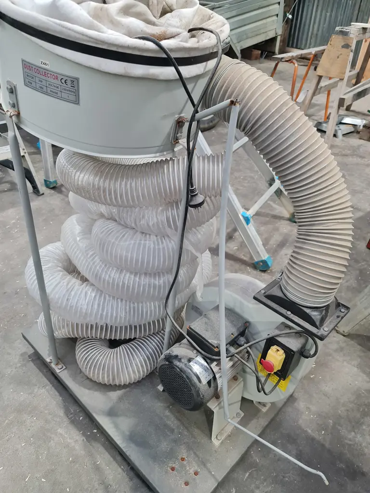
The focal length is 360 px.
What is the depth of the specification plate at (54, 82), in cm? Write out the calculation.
Opposite edges: (22, 73), (79, 92)
Physical size ≈ 10.9 cm
Size in pixels = √((79 - 22)² + (92 - 73)²) = 60 px
Depth = focal length · physical size / size in pixels = 360 · 10.9 / 60 = 65.4 cm
